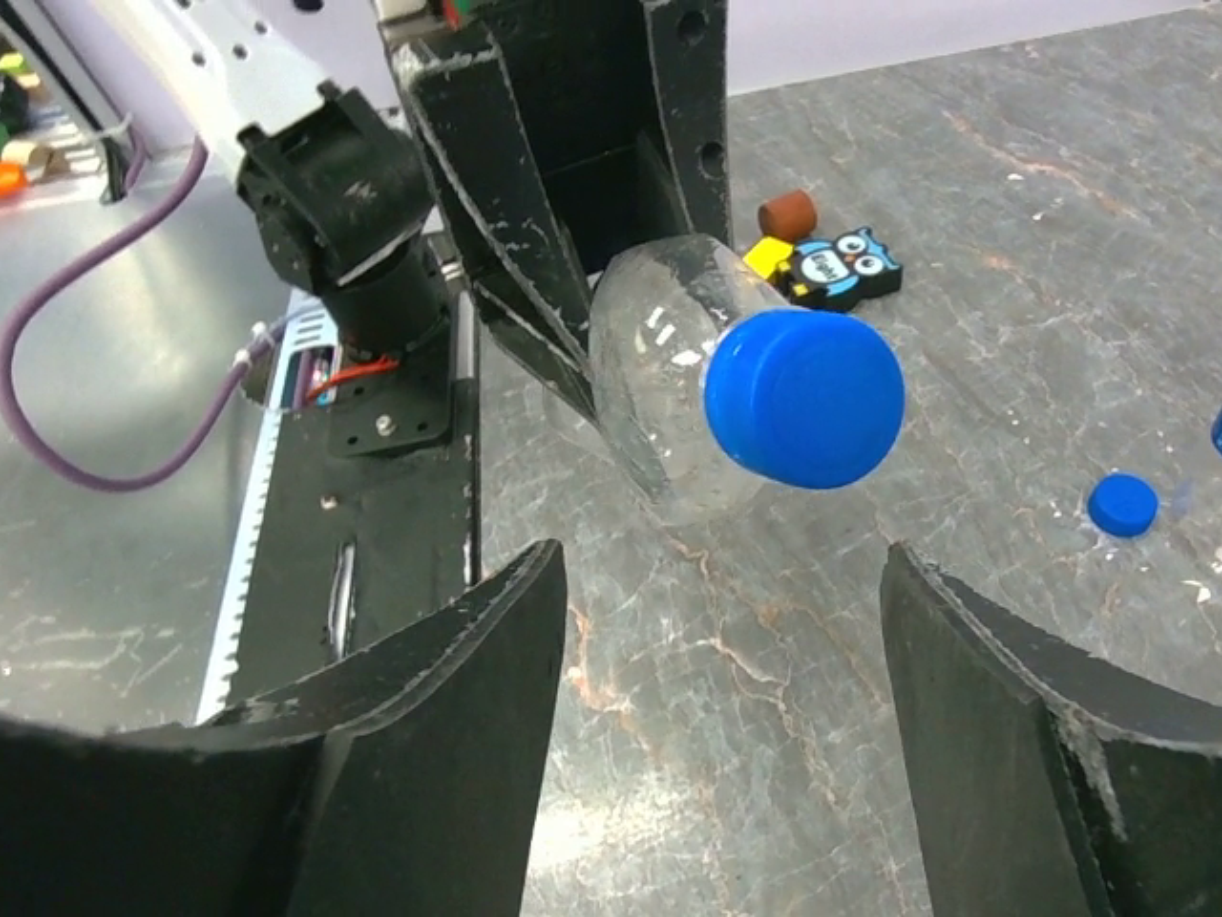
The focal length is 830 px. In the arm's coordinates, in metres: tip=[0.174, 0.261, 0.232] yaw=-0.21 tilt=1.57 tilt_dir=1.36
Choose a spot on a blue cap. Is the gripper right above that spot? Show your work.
Blue cap: at (800, 381)
Where the gripper would land: (773, 862)
Error right in the picture ~ 0.015 m
Error up in the picture ~ 0.011 m
Picture right, in the arm's axes = (cos(yaw), sin(yaw)) = (cos(-0.21), sin(-0.21)) = (0.978, -0.208)
Picture up, in the arm's axes = (-sin(yaw), cos(yaw)) = (0.208, 0.978)
Move = error right * picture right + error up * picture up = 0.015 * (0.978, -0.208) + 0.011 * (0.208, 0.978) = (0.017, 0.008) m
Target = tip + move = (0.174, 0.261) + (0.017, 0.008) = (0.191, 0.269) m
Length of the move = sqrt(0.017**2 + 0.008**2) = 0.019 m
Lined up (within 0.02 m)? 0.019 < 0.02, so yes
